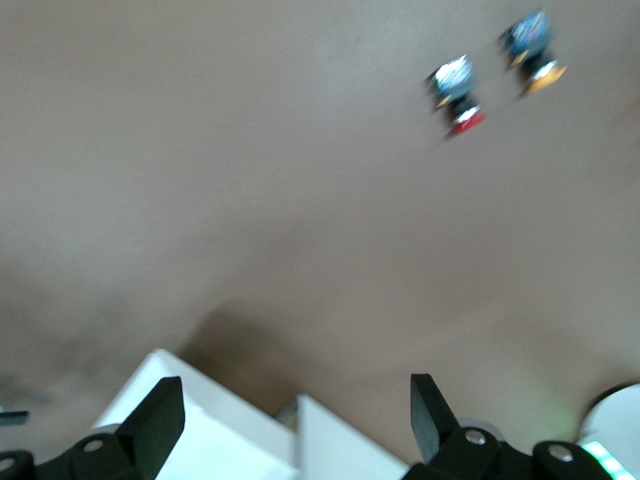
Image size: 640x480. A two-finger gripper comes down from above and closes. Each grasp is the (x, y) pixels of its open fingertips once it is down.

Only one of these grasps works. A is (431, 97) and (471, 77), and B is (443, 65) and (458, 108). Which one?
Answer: A

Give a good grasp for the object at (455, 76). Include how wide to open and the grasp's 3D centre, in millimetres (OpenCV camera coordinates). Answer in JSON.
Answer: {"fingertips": [[434, 109], [474, 89]], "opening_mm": 53, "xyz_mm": [159, -171, 464]}

